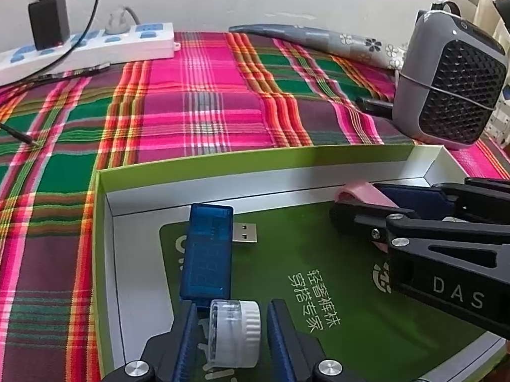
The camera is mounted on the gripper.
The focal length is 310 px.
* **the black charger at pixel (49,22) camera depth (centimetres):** 25
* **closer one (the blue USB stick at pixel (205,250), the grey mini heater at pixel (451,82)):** blue USB stick
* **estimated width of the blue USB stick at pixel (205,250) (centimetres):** 2
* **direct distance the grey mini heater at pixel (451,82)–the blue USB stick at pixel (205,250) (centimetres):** 25
